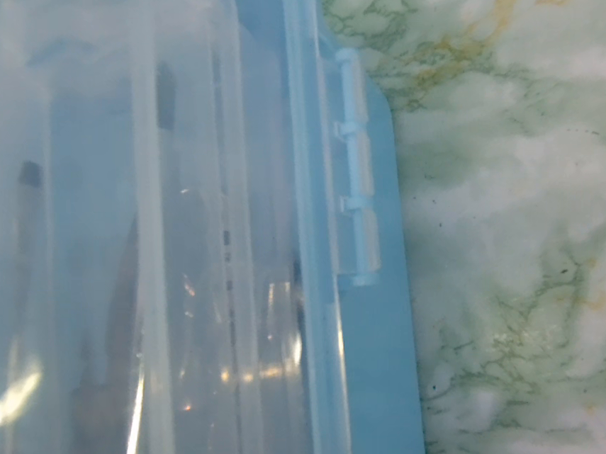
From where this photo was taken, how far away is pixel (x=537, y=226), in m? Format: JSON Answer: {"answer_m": 0.143}
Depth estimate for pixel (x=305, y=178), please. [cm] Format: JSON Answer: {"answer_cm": 8.9}
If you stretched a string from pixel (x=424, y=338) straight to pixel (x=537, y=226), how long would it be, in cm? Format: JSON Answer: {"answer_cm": 5.1}
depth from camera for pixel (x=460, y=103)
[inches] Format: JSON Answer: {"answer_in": 6.4}
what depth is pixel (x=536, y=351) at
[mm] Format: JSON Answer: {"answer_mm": 139}
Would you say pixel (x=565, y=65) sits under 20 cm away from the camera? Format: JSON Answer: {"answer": true}
